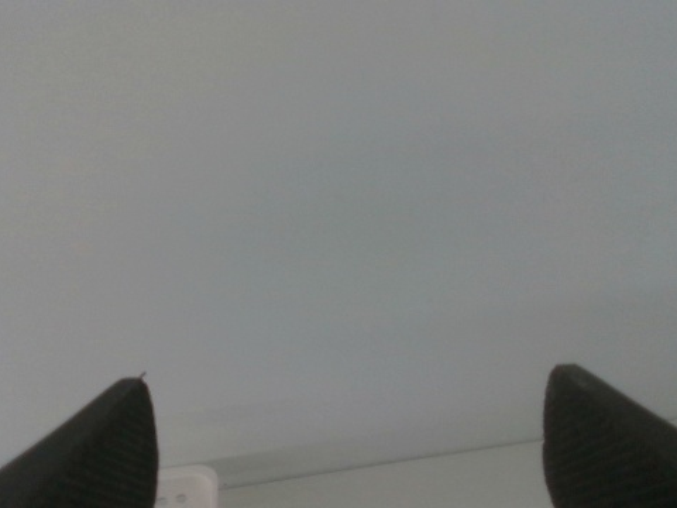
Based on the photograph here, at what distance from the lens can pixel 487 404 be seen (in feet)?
2.305

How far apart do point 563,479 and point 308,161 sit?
450mm

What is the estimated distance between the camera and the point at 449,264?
23.99 inches

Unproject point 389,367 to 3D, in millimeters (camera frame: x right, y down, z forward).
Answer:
(53, 117, 658)

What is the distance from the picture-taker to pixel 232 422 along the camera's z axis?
2.147 ft

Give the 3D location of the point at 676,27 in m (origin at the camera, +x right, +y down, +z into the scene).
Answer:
(0.283, -0.190, 0.542)

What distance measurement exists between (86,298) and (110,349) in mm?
56

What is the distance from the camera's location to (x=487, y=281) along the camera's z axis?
62.6cm

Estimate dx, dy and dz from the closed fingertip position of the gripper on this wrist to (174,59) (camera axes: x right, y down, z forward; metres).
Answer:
(-0.128, -0.180, 0.370)

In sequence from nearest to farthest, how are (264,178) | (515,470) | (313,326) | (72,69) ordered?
(72,69) → (264,178) → (313,326) → (515,470)

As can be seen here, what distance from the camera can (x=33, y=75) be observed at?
48.0 centimetres

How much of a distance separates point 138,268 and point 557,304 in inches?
16.16

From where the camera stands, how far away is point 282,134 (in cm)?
52.8

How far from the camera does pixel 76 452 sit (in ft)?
0.290

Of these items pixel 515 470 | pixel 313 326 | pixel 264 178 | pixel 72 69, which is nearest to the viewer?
pixel 72 69

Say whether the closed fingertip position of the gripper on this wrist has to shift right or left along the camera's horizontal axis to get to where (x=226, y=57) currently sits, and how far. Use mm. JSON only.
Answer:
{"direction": "left", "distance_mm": 89}

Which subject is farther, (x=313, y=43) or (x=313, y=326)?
(x=313, y=326)

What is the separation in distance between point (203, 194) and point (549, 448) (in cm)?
45.6

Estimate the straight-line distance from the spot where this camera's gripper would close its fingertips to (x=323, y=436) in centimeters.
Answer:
58.9

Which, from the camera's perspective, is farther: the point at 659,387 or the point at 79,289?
the point at 659,387

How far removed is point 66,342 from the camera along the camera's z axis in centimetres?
57.8

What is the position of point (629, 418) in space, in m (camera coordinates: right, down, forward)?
(0.043, 0.024, 0.095)

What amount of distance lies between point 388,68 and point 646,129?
0.807ft

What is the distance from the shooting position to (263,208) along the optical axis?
55.3cm

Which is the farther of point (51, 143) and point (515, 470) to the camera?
point (515, 470)

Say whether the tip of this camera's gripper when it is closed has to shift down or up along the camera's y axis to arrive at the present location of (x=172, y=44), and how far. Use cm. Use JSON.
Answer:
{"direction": "up", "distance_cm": 19.0}

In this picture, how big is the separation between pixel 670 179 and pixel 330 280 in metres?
0.332
